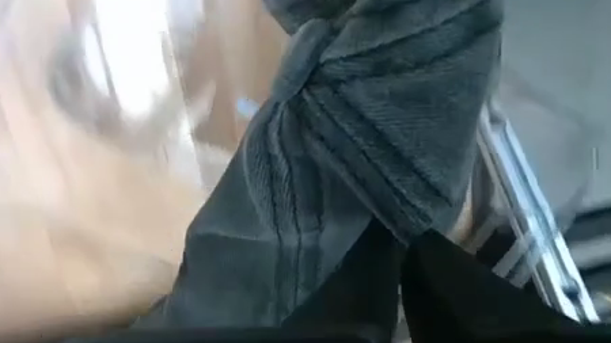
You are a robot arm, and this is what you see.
distance from camera to pixel (154, 182)? ~292 mm
Which one is more distant from the lens: pixel (21, 92) or pixel (398, 56)? pixel (21, 92)
What's the camera's distance to pixel (16, 159)? ~271 mm
How far back is pixel (151, 297) relative to pixel (330, 298), as seen by the camera? ~258 mm
Along the viewing direction, how far away is pixel (178, 136)? ~284 mm
Please compute the straight-line distance between pixel (398, 56) and pixel (151, 297). ~284 mm
